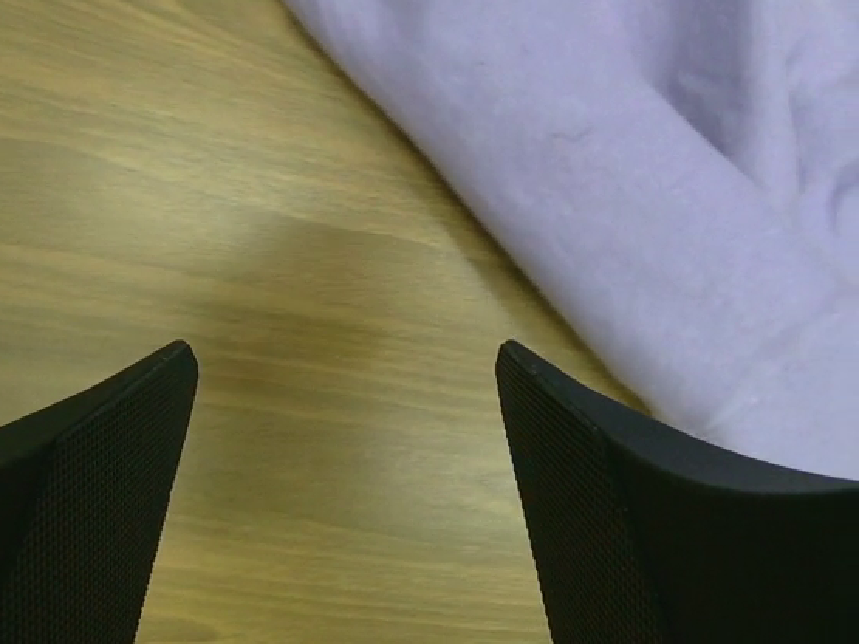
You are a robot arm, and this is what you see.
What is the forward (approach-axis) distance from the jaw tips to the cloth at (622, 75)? Still 0.088 metres.
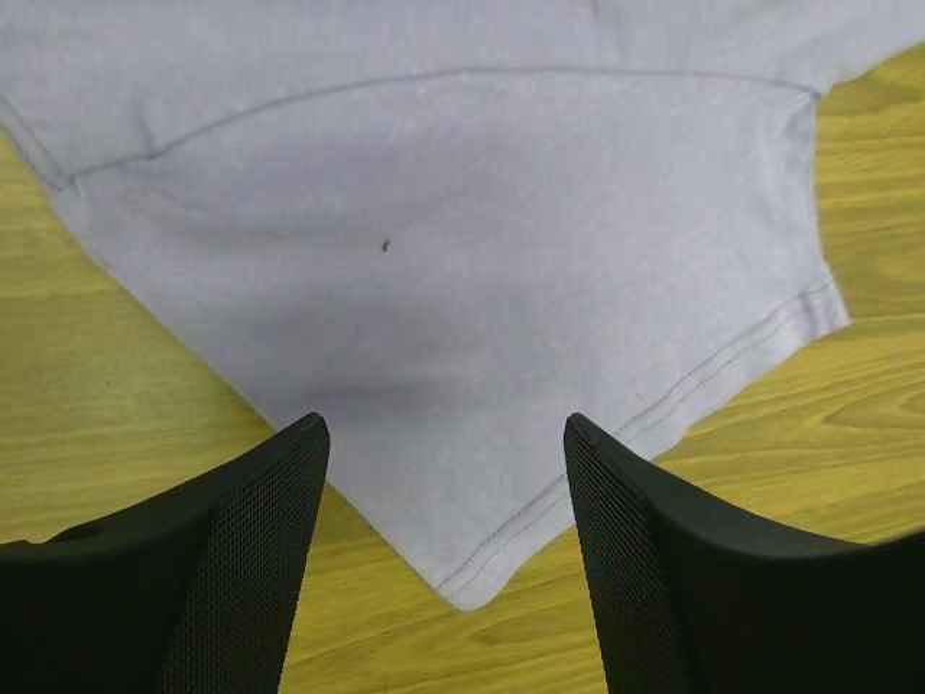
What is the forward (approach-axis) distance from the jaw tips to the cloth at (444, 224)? Still 0.060 metres.
